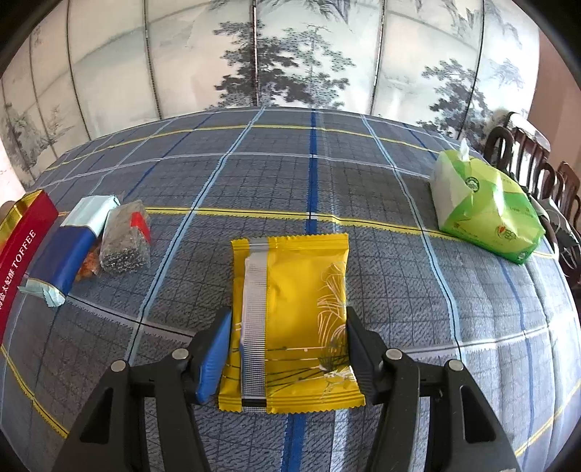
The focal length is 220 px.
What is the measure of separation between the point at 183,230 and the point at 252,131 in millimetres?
211

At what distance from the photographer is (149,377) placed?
60 mm

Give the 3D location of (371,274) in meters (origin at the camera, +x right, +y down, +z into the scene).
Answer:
(0.057, 0.016, 0.142)

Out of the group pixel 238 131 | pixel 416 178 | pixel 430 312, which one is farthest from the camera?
pixel 238 131

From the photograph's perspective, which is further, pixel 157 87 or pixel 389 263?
pixel 157 87

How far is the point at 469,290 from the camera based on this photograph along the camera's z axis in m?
0.131

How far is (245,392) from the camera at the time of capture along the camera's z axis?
86 mm

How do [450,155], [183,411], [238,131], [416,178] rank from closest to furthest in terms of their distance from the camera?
[183,411] → [450,155] → [416,178] → [238,131]

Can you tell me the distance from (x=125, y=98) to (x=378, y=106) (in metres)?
1.178

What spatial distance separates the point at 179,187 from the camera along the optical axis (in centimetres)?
20.7

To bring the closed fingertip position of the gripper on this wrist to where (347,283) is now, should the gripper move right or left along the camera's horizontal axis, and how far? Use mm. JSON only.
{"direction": "right", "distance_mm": 38}

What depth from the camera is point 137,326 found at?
0.376 ft

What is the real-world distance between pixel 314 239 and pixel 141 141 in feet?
1.332

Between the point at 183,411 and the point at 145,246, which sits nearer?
the point at 183,411

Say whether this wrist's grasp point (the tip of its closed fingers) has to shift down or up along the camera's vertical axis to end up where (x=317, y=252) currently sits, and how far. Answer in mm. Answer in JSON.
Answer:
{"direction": "up", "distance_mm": 36}

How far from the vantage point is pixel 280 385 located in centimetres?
8.7

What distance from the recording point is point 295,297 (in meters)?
0.108

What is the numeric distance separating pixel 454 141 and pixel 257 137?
1.551ft

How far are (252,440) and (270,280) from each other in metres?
0.085

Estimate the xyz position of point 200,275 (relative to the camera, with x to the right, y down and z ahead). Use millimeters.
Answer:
(-57, 16, 141)

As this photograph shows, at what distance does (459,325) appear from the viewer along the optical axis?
114 mm

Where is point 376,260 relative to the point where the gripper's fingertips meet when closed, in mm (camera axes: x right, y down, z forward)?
(62, -30, 20)

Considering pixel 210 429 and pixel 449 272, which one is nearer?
pixel 210 429

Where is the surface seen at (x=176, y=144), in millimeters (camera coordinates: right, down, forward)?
(-169, -164, 286)

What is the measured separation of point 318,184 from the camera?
0.681ft

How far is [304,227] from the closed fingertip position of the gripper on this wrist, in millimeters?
69

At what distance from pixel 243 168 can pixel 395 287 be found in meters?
0.188
